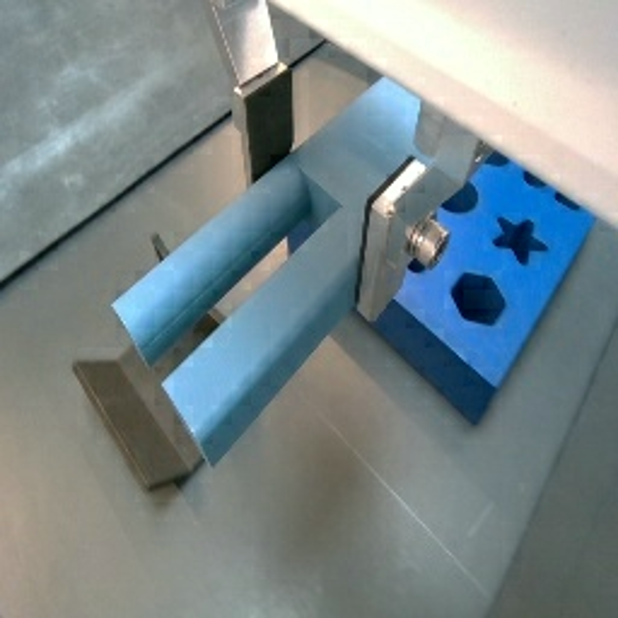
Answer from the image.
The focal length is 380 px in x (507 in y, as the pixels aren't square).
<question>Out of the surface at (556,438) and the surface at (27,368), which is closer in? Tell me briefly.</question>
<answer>The surface at (556,438) is nearer.</answer>
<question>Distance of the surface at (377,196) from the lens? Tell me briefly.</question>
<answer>Its depth is about 11 centimetres.</answer>
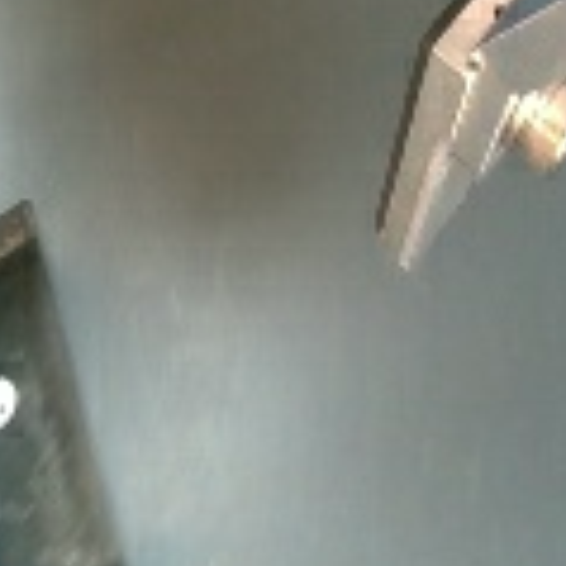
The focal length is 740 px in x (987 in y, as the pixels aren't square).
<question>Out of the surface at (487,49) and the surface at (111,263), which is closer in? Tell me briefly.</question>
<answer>The surface at (487,49) is nearer.</answer>
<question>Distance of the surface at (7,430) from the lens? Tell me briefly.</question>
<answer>Its depth is about 21 centimetres.</answer>
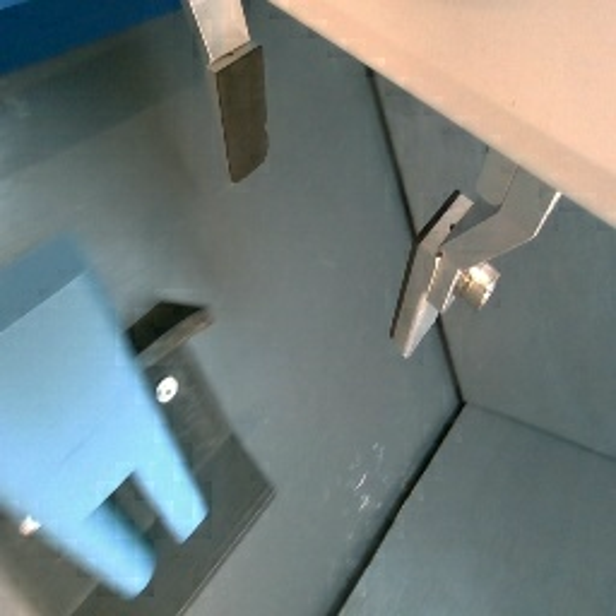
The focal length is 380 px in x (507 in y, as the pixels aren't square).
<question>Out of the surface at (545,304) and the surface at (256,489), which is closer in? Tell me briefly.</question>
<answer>The surface at (256,489) is nearer.</answer>
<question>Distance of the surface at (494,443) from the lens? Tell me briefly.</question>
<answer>Its depth is about 36 centimetres.</answer>
